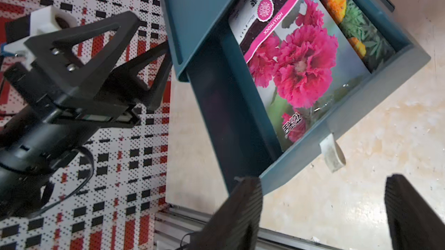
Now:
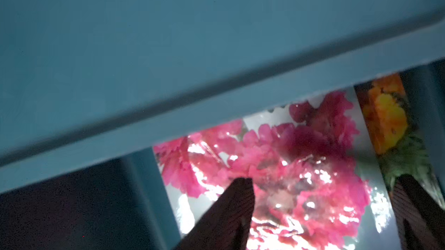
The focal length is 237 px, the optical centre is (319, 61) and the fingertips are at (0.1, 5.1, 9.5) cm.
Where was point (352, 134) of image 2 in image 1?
[321, 17]
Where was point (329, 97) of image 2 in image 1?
[308, 5]
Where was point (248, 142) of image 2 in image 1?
[283, 46]
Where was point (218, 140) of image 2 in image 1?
[272, 52]
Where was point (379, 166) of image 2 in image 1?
[340, 28]
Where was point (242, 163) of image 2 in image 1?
[282, 57]
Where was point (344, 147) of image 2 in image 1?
[320, 25]
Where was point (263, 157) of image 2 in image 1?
[289, 50]
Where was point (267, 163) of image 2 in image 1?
[292, 51]
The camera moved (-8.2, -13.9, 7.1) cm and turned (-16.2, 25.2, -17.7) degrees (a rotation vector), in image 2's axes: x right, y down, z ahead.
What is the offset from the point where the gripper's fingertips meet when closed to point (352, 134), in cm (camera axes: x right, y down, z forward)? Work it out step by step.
Match in image 1: (321, 17)
Lens distortion: small
Without the rotation = (321, 17) rotated by (16.2, -25.2, 17.7) degrees = (234, -81)
Disparity in y = -81 - 134 = -215 px
Pixels from centre = -81 - 61 = -142 px
Depth = (focal length * move down - pixels from centre * move ahead) / disparity = (237 * (-13.9) - (-142) * 7.1) / (-215) = (-3294.3 - (-1008.2)) / (-215) = -2286.1 / (-215) = 10.6 cm
Right of the camera: about 1.5 cm
Down from the camera: about 3.1 cm
From the fingertips = (right, down, depth) - fingertips = (1.5, 3.1, 10.6) - (0.1, 5.1, 9.5) = (1.4, -2.0, 1.1) cm
Between the fingers? no
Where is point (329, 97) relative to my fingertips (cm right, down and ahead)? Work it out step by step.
Match in image 1: (308, 5)
Lens distortion: small
Without the rotation = (308, 5) rotated by (16.2, -25.2, 17.7) degrees = (222, -105)
Disparity in y = -105 - 97 = -202 px
Pixels from centre = -105 - 61 = -166 px
Depth = (focal length * move down - pixels from centre * move ahead) / disparity = (237 * (-13.9) - (-166) * 7.1) / (-202) = (-3294.3 - (-1178.6)) / (-202) = -2115.7 / (-202) = 10.5 cm
Right of the camera = (x - centre x) * depth / focal length = (329 - 319) * 10.5 / 237 = 0.4 cm
Down from the camera = (y - centre y) * depth / focal length = (97 - 61) * 10.5 / 237 = 1.6 cm
From the fingertips = (right, down, depth) - fingertips = (0.4, 1.6, 10.5) - (0.1, 5.1, 9.5) = (0.3, -3.5, 1.0) cm
Between the fingers? no
